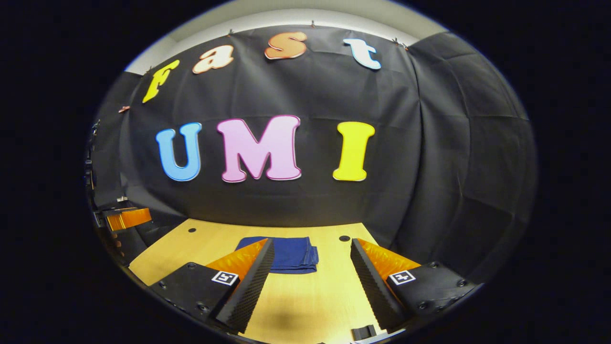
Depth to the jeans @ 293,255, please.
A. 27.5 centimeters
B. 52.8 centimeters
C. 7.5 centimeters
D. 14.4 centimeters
B.
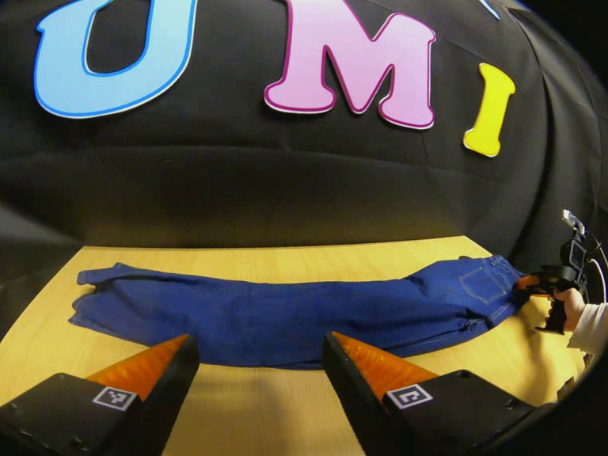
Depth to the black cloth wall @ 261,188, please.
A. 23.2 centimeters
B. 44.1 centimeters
B.
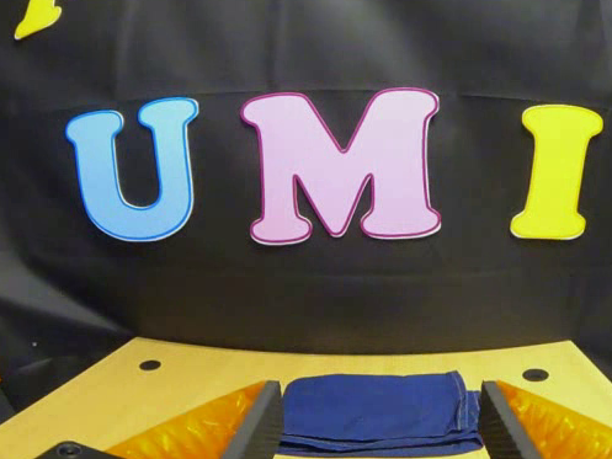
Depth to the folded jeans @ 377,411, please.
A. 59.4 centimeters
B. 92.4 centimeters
A.
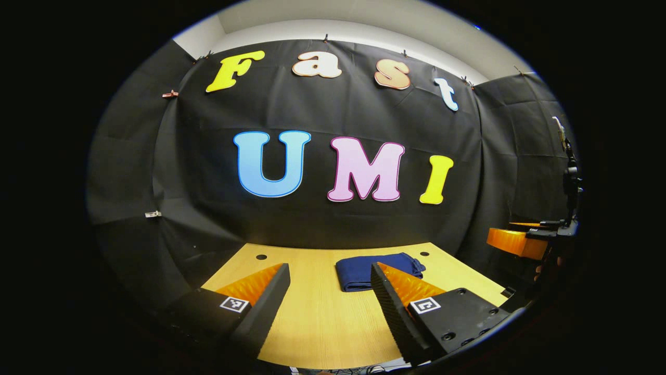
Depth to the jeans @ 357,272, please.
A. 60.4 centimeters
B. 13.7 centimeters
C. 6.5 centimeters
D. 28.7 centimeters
A.
